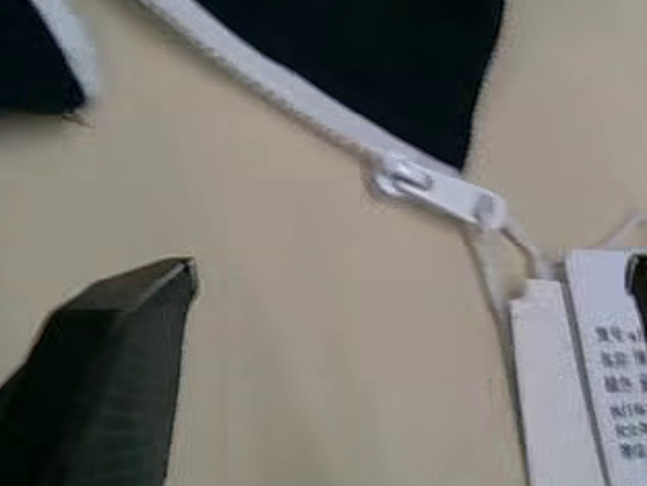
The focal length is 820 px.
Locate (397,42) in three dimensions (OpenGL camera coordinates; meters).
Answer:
(0.019, 0.051, -0.203)

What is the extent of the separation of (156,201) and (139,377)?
0.094 m

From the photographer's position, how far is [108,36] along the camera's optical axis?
178 millimetres

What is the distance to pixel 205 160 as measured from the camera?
177mm

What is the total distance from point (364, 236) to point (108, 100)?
0.207 feet

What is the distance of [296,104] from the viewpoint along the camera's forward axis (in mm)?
187

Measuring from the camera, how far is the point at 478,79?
8.31 inches

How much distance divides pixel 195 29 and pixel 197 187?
0.036 meters

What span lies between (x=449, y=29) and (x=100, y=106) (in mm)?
92

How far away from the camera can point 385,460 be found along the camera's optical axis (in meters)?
0.167

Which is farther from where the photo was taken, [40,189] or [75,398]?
[40,189]

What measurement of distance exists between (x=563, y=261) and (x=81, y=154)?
0.117 metres

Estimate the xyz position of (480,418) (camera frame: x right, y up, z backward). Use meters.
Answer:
(0.034, -0.038, -0.178)

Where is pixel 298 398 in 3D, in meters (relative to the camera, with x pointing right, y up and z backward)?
(-0.005, -0.031, -0.165)

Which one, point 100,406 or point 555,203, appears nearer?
point 100,406

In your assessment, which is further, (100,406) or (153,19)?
(153,19)

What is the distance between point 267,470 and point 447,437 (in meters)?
0.041

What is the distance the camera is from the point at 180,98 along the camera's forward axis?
18.0 cm

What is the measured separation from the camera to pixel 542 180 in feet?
0.697

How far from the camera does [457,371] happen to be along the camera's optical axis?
18.1 cm

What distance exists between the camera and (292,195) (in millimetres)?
182
